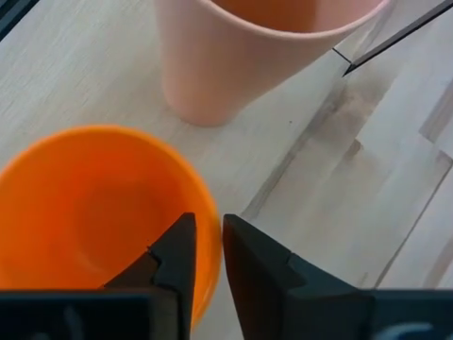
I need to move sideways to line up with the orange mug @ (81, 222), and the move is 6 cm to the left.
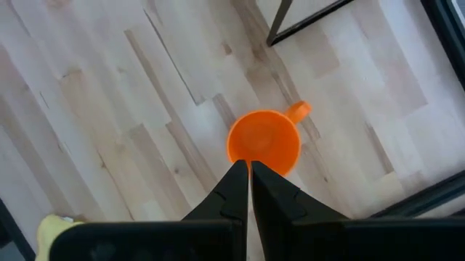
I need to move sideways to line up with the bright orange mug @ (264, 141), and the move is 4 cm to the right.
